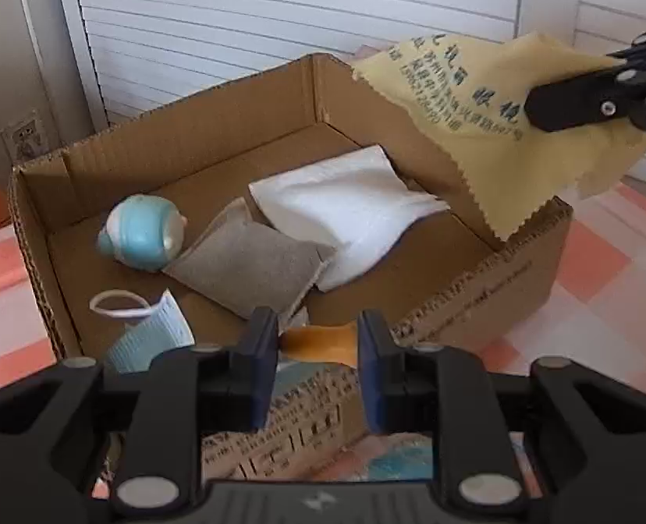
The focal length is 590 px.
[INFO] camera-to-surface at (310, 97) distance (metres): 0.448
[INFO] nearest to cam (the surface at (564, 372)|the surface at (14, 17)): surface at (564, 372)
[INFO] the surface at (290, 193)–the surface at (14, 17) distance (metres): 0.725
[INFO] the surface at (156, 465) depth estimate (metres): 0.065
